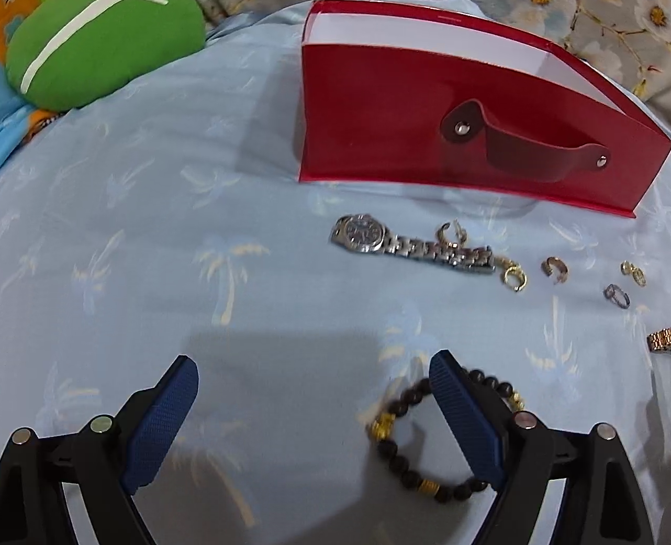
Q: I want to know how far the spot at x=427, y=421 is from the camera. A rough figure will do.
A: about 12cm
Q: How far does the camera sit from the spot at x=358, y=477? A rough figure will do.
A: about 11cm
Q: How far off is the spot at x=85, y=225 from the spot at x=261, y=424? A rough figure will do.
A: about 19cm
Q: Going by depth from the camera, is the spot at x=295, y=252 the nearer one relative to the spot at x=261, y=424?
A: nope
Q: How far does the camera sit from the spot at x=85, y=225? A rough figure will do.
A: about 18cm
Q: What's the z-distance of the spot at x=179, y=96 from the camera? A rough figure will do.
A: about 30cm
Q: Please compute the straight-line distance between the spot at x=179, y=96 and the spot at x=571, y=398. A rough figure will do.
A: about 43cm
